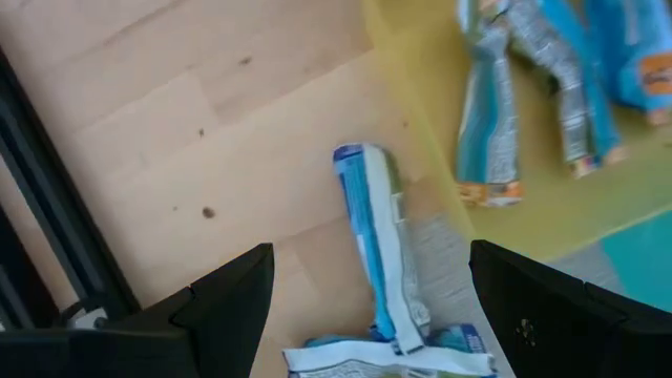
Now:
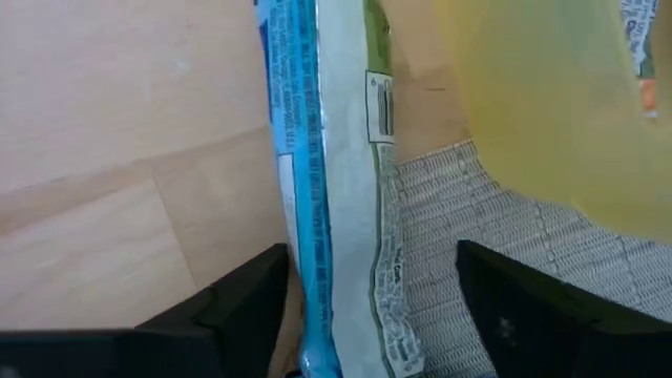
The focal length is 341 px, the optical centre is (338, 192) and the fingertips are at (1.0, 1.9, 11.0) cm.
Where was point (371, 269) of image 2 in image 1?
[401, 279]
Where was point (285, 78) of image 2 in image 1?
[355, 200]
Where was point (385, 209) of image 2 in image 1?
[406, 250]
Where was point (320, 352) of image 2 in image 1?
[383, 316]
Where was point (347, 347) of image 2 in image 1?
[394, 313]
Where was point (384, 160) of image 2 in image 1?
[402, 230]
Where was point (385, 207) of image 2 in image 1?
[406, 250]
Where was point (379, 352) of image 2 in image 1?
[408, 315]
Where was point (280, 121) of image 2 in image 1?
[355, 220]
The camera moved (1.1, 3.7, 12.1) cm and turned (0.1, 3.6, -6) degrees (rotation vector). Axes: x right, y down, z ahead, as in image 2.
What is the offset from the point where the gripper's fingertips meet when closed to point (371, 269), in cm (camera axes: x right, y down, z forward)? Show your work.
In image 1: (401, 279)
Lens distortion: small, but the shift is too small to rely on once the turn is undone
Depth by eye ~ 9.4 cm
Right of the camera = (x - centre x) * depth / focal length = (371 - 338) * 9.4 / 341 = 0.9 cm
Down from the camera = (y - centre y) * depth / focal length = (269 - 192) * 9.4 / 341 = 2.1 cm
Offset = (right, down, depth) - fingertips = (0.9, 2.1, 9.4) - (1.0, 1.9, 11.0) = (-0.1, 0.2, -1.6) cm
Would closing now pinch that exact spot? yes
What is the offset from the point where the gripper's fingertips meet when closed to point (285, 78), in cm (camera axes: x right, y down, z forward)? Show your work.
In image 1: (355, 200)
Lens distortion: small
Without the rotation = (355, 200) rotated by (-0.1, -3.6, 6) degrees = (333, 201)
Shift in y = 201 - 78 = 123 px
Pixels from centre = 201 - 192 = 9 px
Depth = (focal length * move down - pixels from centre * move ahead) / shift = (341 * 3.7 - 9 * 12.1) / 123 = (1261.7 - 108.9) / 123 = 1152.8 / 123 = 9.4 cm
Right of the camera = (x - centre x) * depth / focal length = (285 - 338) * 9.4 / 341 = -1.5 cm
Down from the camera = (y - centre y) * depth / focal length = (78 - 192) * 9.4 / 341 = -3.1 cm
Offset = (right, down, depth) - fingertips = (-1.5, -3.1, 9.4) - (1.0, 1.9, 11.0) = (-2.5, -5.0, -1.6) cm
Would closing now pinch that exact spot? no
